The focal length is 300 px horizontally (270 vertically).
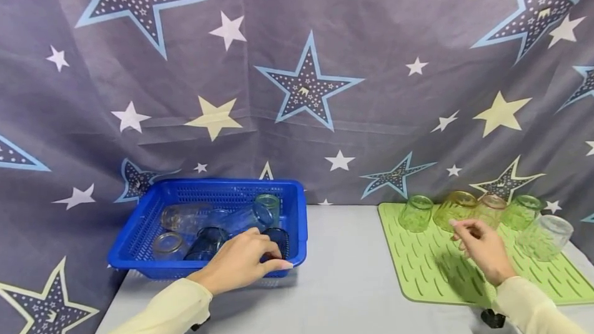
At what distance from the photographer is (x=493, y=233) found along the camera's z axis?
1.758ft

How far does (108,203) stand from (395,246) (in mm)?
599

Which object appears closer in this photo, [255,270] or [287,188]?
[255,270]

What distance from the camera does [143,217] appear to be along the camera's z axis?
64.7 cm

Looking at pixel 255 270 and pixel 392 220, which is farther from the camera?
pixel 392 220

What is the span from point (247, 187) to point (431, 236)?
0.467 metres

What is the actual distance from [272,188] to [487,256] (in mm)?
468

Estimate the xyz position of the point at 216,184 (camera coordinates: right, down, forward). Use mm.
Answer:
(-193, 47, 739)

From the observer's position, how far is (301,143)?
666mm

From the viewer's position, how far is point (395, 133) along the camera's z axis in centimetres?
62.1

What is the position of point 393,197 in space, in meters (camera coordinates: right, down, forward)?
(0.260, 0.092, 0.807)

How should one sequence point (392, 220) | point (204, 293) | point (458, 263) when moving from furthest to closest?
point (392, 220) > point (458, 263) > point (204, 293)

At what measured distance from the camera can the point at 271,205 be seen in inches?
27.48

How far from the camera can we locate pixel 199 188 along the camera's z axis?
2.432 feet

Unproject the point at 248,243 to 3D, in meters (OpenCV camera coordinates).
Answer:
(-0.075, 0.132, 0.470)

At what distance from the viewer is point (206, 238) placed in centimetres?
63.4

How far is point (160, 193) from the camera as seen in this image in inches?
28.13

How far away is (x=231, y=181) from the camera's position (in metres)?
0.745

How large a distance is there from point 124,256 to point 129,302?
0.107m

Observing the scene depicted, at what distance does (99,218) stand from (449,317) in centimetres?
67.7

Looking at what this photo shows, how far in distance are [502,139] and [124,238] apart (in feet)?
2.682

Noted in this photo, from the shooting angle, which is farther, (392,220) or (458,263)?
(392,220)

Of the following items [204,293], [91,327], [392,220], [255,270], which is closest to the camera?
[204,293]
